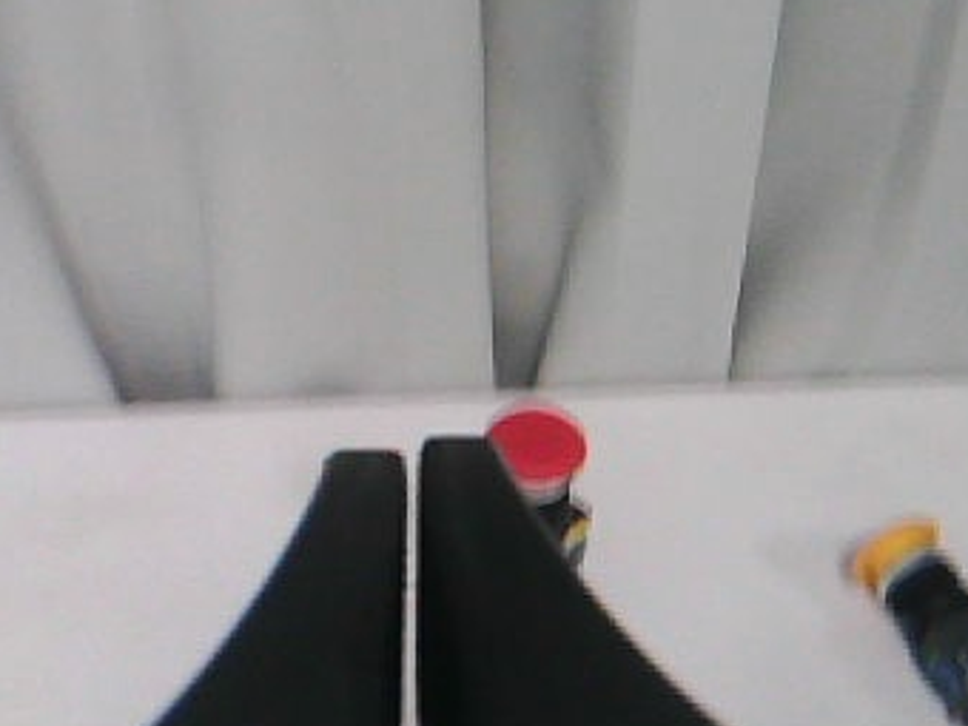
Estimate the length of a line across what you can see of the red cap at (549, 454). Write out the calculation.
Real size ≈ 3.4 cm
Edge pixels: (518, 407), (566, 481)
Size in pixels = √((566 - 518)² + (481 - 407)²) = 88 px
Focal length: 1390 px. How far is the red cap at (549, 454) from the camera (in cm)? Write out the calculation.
Depth = focal length × real size / size in pixels = 1390 × 3.4 / 88 = 53.7 cm
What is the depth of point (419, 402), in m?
0.636
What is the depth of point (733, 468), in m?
0.602
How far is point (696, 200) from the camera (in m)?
0.558
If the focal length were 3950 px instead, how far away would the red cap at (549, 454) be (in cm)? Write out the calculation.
Depth = focal length × real size / size in pixels = 3950 × 3.4 / 88 = 152.6 cm
